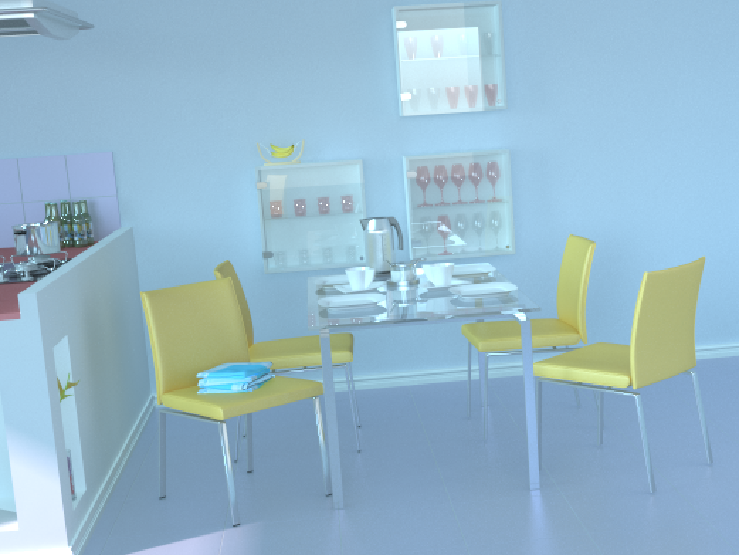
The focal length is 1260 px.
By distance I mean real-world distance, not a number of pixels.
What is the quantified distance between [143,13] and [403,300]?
1923 millimetres

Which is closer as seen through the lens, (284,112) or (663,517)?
(663,517)

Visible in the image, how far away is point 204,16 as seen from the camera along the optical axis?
5395 mm

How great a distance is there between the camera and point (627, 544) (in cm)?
344

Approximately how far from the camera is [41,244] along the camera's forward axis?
4577mm

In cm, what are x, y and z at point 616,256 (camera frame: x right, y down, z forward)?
(111, -10, 562)

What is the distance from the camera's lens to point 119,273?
503 cm

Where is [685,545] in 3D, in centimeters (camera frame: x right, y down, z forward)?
(87, 74, 339)

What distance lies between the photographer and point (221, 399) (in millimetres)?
3933

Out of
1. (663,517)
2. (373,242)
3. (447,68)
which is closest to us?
(663,517)

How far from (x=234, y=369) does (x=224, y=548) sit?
626 mm

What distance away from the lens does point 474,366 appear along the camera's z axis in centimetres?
564

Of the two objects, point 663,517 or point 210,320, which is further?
point 210,320

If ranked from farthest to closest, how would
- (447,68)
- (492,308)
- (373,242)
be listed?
(447,68) → (373,242) → (492,308)

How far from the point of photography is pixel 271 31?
17.8 ft

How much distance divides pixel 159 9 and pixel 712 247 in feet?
8.63

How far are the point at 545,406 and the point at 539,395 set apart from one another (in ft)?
3.13

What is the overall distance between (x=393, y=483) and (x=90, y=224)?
1881 mm

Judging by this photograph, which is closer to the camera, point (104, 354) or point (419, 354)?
point (104, 354)

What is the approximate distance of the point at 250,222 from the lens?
552cm

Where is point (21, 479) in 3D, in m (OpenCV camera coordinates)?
(-0.98, 0.57, 3.61)

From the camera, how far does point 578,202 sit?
557cm

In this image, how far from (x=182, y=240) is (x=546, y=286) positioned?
162 centimetres
